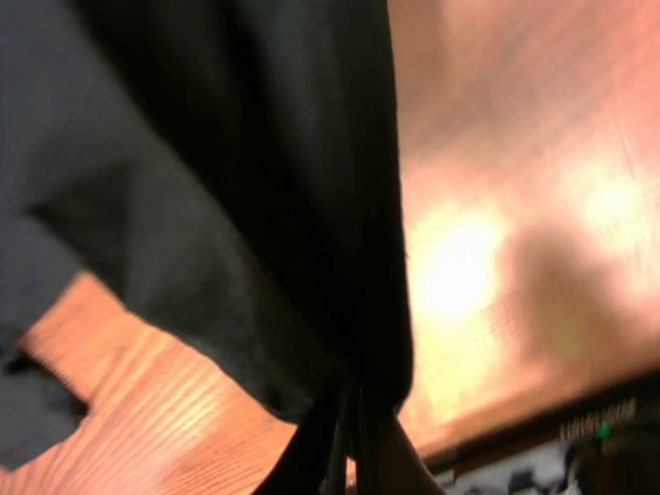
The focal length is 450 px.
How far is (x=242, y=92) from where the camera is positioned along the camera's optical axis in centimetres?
20.6

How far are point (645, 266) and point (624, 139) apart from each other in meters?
0.069

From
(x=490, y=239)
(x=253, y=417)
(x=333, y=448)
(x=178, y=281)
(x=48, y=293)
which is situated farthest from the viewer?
(x=253, y=417)

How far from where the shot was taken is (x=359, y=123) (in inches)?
7.77

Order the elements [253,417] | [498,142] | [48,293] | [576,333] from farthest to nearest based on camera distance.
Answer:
[253,417]
[48,293]
[576,333]
[498,142]

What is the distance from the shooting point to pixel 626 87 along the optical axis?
0.569 ft

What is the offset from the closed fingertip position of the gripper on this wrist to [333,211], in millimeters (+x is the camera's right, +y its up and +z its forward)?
(-2, 52, 121)

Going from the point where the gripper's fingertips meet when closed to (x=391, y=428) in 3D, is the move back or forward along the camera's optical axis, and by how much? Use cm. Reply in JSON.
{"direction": "back", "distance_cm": 2.4}

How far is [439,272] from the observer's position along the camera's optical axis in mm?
235

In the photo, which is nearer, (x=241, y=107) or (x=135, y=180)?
(x=241, y=107)

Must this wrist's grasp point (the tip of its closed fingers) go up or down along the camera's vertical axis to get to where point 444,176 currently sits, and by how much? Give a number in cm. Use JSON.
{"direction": "up", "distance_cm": 6.8}

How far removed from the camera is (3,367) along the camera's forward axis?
340 millimetres

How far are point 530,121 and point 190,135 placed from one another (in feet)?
0.519

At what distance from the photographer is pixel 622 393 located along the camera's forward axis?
0.246 meters

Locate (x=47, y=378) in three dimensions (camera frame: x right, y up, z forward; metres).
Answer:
(-0.211, -0.098, 0.341)

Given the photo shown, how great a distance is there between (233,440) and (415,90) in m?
0.292

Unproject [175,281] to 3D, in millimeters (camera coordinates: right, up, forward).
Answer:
(-92, -20, 269)

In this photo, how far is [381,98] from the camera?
0.192 meters

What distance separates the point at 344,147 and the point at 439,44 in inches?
2.29

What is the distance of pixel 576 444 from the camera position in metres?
0.220

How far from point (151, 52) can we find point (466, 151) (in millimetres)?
149

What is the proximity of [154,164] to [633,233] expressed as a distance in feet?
0.786

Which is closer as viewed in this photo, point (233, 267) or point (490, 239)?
point (490, 239)

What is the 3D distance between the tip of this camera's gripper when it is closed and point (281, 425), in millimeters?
256

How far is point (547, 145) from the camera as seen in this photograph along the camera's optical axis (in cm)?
19.1

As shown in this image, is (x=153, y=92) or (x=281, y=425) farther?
(x=281, y=425)

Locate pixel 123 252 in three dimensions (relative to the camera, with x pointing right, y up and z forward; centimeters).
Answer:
(-12.2, -0.3, 26.7)
